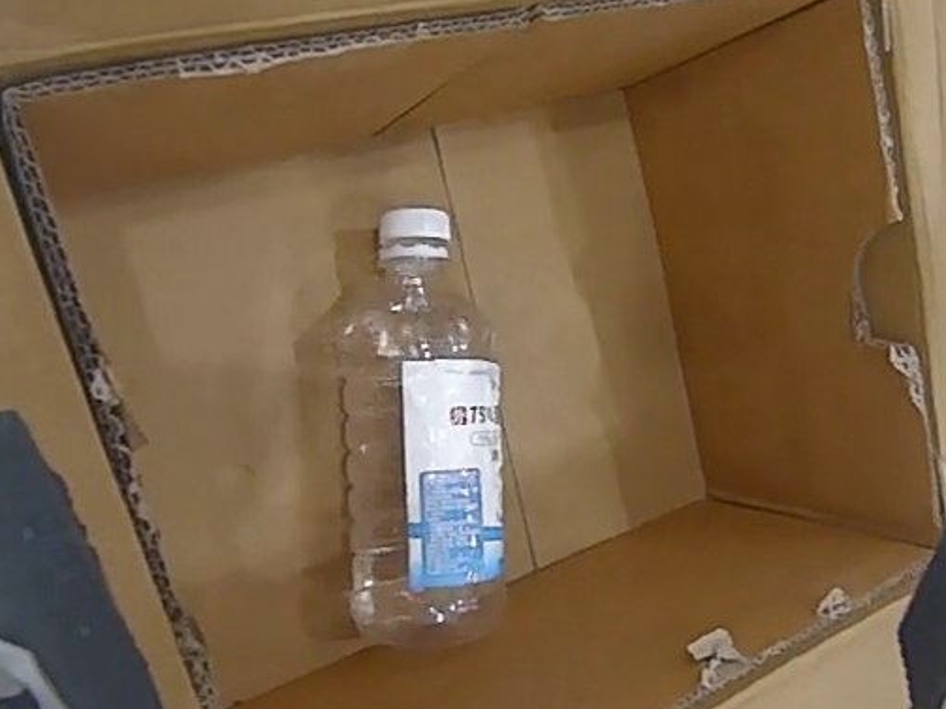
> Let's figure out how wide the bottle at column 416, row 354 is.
around 7.0 cm
